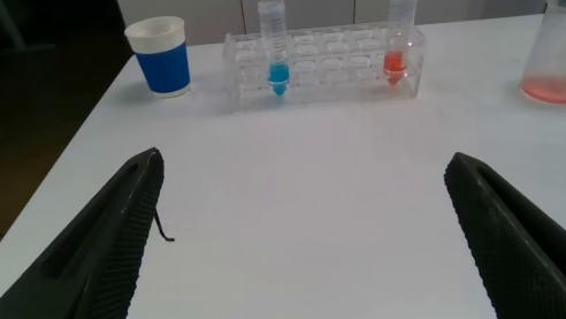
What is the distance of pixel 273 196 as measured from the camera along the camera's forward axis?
35.2 centimetres

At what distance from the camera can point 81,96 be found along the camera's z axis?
2.217 m

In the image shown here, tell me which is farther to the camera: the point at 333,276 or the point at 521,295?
the point at 333,276

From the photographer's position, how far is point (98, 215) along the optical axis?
8.6 centimetres

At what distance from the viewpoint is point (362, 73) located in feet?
1.526

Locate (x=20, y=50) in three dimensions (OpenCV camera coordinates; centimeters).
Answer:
(-209.2, -86.9, 289.5)

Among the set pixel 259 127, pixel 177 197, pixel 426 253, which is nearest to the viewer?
pixel 426 253

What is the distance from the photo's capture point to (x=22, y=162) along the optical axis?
173.8cm

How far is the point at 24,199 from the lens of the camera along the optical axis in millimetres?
1535

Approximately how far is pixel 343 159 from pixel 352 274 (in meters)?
0.140

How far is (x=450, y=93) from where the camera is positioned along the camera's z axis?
1.568ft

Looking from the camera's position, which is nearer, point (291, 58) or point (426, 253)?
point (426, 253)

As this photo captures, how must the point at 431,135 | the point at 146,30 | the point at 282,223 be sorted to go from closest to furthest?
1. the point at 282,223
2. the point at 431,135
3. the point at 146,30

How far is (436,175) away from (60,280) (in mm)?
347

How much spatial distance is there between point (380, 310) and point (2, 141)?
2.274 m

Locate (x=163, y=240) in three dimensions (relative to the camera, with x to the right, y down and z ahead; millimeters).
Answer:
(-105, 71, 319)

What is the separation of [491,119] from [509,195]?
383 mm

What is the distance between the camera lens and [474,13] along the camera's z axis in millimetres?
1098

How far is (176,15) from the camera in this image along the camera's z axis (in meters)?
1.262

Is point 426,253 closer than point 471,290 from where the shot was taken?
No

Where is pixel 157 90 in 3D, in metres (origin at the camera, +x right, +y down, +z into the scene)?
(-0.177, -0.096, 0.519)

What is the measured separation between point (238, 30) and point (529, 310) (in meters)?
1.409

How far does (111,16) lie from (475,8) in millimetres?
2903
